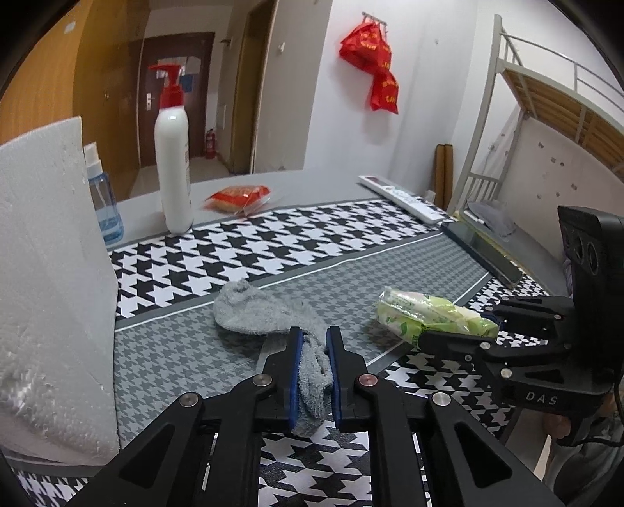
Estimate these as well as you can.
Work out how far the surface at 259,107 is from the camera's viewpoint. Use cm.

The depth is 157.9 centimetres.

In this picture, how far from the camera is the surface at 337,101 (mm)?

It's about 1102 millimetres away.

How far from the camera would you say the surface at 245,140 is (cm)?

Roughly 231.3 centimetres from the viewpoint.

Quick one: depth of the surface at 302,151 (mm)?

Looks like 1268 millimetres.

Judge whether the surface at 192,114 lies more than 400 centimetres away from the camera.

No

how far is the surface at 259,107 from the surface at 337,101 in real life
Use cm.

Approximately 83.0 centimetres.

